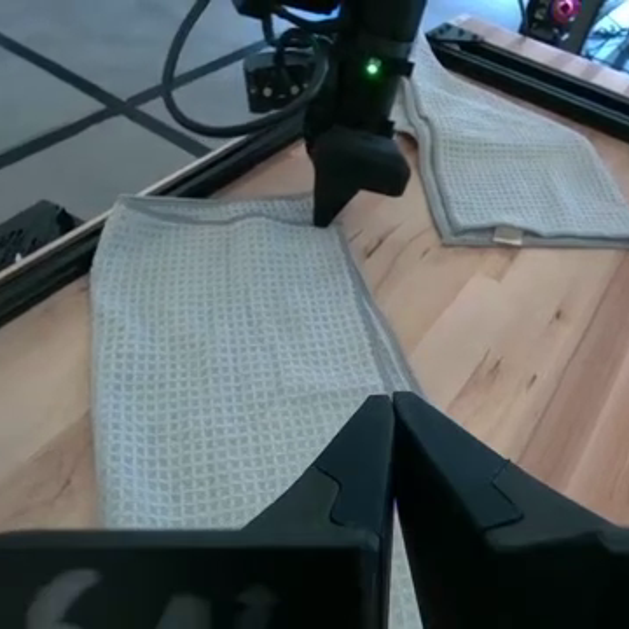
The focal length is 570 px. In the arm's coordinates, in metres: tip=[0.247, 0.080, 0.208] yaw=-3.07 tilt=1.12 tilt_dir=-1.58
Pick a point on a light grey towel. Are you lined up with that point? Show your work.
Light grey towel: pixel (247, 350)
Spot straight below the gripper: below the picture
Offset right in the picture ≈ -0.039 m
Offset up in the picture ≈ 0.194 m
Picture right, in the arm's axes = (cos(yaw), sin(yaw)) = (cos(-3.07), sin(-3.07)) = (-0.997, -0.072)
Picture up, in the arm's axes = (-sin(yaw), cos(yaw)) = (0.072, -0.997)
Move = offset right * picture right + offset up * picture up = -0.039 * (-0.997, -0.072) + 0.194 * (0.072, -0.997) = (0.053, -0.191) m
Target = tip + move = (0.247, 0.080) + (0.053, -0.191) = (0.300, -0.111) m
Length of the move = sqrt(0.053^2 + (-0.191)^2) = 0.198 m
Lined up (within 0.02 m)? 0.198 >= 0.02, so no
